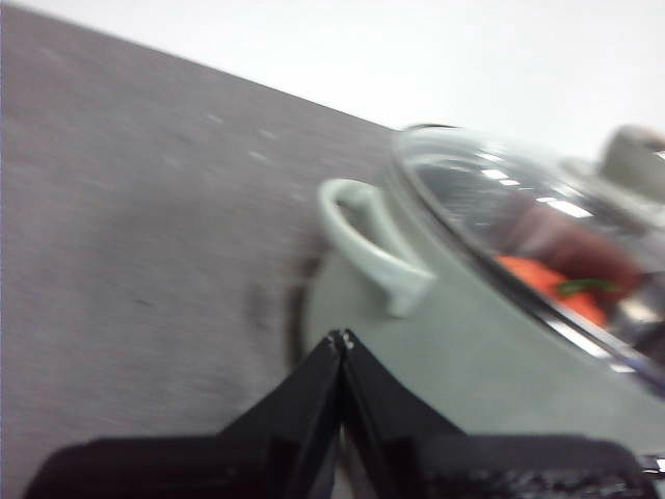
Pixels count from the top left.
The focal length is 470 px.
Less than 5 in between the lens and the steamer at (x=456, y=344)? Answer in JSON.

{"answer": false}

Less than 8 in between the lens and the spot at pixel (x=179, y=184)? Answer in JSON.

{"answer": false}

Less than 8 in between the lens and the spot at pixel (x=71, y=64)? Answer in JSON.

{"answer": false}

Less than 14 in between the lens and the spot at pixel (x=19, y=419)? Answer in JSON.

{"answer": true}

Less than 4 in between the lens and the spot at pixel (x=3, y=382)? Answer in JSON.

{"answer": false}

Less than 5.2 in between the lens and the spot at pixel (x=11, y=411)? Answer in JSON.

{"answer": false}

